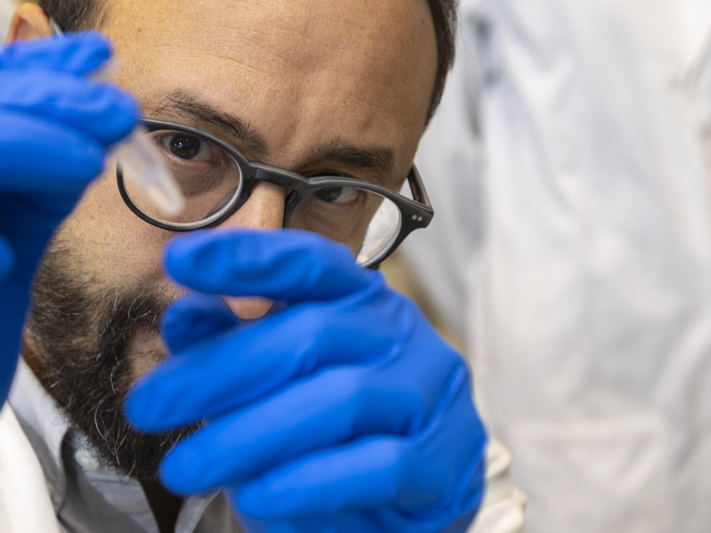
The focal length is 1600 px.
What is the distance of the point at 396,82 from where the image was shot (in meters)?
1.06

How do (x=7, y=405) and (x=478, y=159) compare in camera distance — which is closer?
(x=7, y=405)

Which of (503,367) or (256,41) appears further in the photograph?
(503,367)

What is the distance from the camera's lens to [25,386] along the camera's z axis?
1.07m

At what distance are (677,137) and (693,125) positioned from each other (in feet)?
0.08

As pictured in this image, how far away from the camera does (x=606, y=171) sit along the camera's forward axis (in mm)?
2042

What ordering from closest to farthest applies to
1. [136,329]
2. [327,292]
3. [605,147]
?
[327,292] < [136,329] < [605,147]

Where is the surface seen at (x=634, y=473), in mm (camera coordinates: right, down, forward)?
(349, 262, 2030)

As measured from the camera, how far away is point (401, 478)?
29.2 inches

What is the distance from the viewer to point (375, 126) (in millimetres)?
1036

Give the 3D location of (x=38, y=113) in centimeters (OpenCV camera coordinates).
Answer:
(-13, -6, 67)

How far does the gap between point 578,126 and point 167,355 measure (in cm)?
116

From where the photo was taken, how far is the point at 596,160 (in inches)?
80.5

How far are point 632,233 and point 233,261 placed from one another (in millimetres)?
1366

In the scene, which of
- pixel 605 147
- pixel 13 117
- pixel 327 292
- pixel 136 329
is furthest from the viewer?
pixel 605 147

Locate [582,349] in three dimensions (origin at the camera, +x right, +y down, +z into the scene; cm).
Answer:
(29, 11, 205)

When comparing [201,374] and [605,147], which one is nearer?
[201,374]

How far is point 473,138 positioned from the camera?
2146 millimetres

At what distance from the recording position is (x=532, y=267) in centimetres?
206

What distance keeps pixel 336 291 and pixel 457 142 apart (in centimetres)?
137

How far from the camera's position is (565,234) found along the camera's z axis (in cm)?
205

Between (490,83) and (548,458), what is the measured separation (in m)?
0.49

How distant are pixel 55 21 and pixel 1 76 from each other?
46 centimetres
